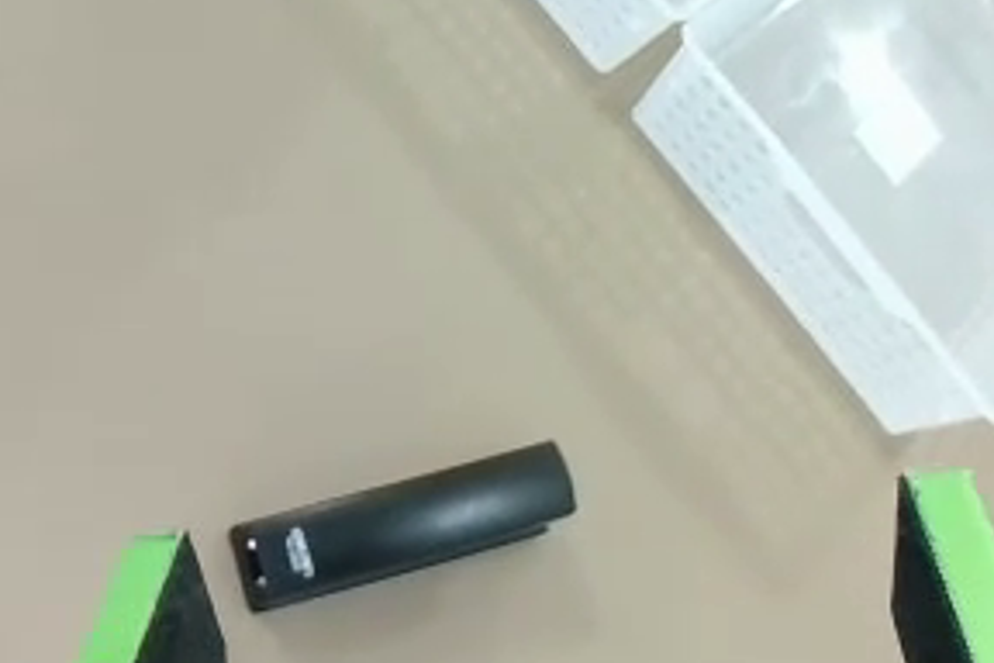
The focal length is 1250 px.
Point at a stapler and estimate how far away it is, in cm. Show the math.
Pixel: (398, 526)
Edges: (238, 572), (571, 481)
Apparent span = √((571 - 238)² + (572 - 481)²) = 345 px
Physical span ≈ 12.1 cm
Depth = focal length · physical span / apparent span = 1250 · 12.1 / 345 = 43.8 cm
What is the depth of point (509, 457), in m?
0.438
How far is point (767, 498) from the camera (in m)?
0.511
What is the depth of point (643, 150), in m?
0.560
